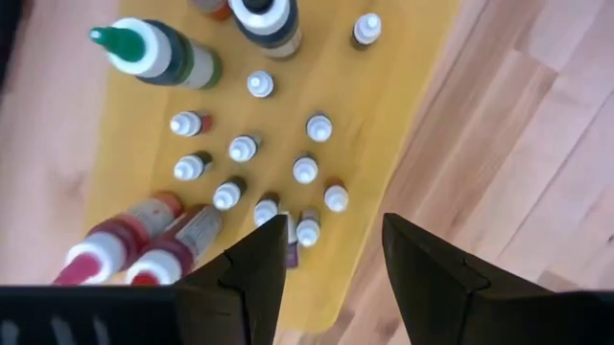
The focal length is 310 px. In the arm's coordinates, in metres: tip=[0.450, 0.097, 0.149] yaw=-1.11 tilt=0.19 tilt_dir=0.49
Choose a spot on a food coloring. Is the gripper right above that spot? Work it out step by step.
Food coloring: pixel (306, 170)
Where the gripper would land: (323, 169)
Offset right in the picture ~ -0.014 m
Offset up in the picture ~ 0.005 m
Picture right, in the arm's axes = (cos(yaw), sin(yaw)) = (cos(-1.11), sin(-1.11)) = (0.445, -0.896)
Picture up, in the arm's axes = (-sin(yaw), cos(yaw)) = (0.896, 0.445)
Move = offset right * picture right + offset up * picture up = -0.014 * (0.445, -0.896) + 0.005 * (0.896, 0.445) = (-0.002, 0.015) m
Goal = tip + move = (0.450, 0.097) + (-0.002, 0.015) = (0.448, 0.112) m
Distance to move = sqrt((-0.002)**2 + 0.015**2) = 0.015 m
Lined up (within 0.02 m)? 0.015 < 0.02, so yes
